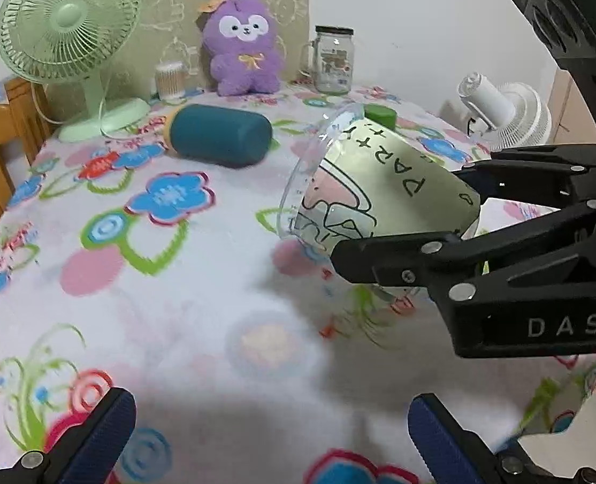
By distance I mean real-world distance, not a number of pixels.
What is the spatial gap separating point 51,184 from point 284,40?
55.2 centimetres

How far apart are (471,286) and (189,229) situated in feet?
0.735

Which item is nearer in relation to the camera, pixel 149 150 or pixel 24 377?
pixel 24 377

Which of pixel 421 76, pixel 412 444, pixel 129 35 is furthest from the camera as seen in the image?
pixel 421 76

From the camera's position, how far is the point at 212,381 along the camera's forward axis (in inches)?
6.18

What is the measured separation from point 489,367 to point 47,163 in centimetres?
56.4

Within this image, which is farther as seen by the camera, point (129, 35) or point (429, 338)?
point (129, 35)

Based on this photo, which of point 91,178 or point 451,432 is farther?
point 91,178

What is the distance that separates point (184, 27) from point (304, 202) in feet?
2.042

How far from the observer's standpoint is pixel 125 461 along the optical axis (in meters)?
0.116

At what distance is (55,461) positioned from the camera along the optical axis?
51 mm

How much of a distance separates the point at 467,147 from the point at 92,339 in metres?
0.536

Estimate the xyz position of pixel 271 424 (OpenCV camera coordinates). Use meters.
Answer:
(-0.012, 0.088, 0.140)

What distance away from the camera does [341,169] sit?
0.412 feet

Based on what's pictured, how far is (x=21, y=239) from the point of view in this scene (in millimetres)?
242

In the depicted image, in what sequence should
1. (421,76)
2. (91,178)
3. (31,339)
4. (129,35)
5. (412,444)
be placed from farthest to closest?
(421,76)
(129,35)
(91,178)
(31,339)
(412,444)

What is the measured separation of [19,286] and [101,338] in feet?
0.372

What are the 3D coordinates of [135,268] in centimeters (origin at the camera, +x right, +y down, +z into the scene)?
(-11.7, 1.7, 21.8)

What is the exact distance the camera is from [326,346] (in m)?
0.179

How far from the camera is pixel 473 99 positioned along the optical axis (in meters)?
0.726

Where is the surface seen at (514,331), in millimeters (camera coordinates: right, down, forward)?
(54, 19, 66)

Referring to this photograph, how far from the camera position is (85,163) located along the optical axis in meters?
0.364

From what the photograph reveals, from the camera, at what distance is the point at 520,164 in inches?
4.95
